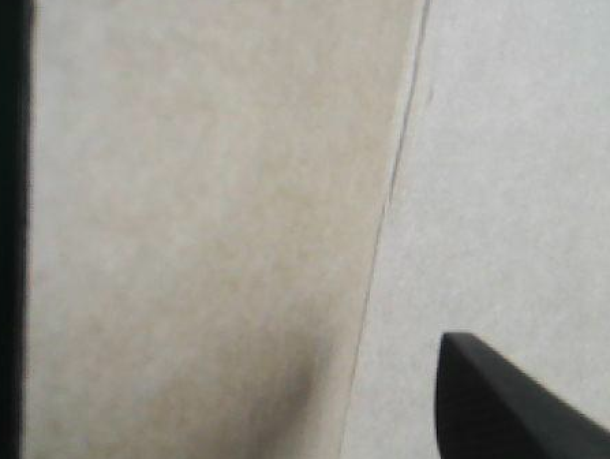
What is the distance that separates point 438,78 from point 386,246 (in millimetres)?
40

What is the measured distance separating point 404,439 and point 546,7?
0.12 meters

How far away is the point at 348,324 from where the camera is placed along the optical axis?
6.03 inches

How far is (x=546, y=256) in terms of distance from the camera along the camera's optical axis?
19.7 cm

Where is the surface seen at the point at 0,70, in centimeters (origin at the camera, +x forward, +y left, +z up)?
(10.0, 4.7, 2.4)

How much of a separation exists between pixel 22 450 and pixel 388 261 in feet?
0.33

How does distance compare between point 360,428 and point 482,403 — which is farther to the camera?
point 360,428

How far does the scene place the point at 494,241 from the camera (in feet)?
0.60

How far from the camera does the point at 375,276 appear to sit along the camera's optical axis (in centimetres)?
16.0

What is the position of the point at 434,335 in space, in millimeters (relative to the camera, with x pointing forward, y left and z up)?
(179, -33, -27)

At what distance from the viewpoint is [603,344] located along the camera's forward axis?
23.0 centimetres

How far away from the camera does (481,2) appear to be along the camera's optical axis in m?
0.15

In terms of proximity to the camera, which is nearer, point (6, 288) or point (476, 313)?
point (6, 288)

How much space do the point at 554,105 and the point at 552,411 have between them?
0.11m

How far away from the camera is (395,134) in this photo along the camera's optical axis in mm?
150

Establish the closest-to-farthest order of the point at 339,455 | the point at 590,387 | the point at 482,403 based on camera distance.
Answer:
the point at 482,403
the point at 339,455
the point at 590,387

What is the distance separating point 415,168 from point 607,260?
0.09 meters

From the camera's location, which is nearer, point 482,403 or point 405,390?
point 482,403

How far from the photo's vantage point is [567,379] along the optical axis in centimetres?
22.3

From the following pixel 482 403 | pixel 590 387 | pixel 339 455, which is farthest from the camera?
pixel 590 387

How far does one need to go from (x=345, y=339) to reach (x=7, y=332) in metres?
0.07

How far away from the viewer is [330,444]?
0.533 feet

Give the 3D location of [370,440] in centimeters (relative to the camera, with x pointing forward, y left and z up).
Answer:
(17.6, -1.6, -5.4)
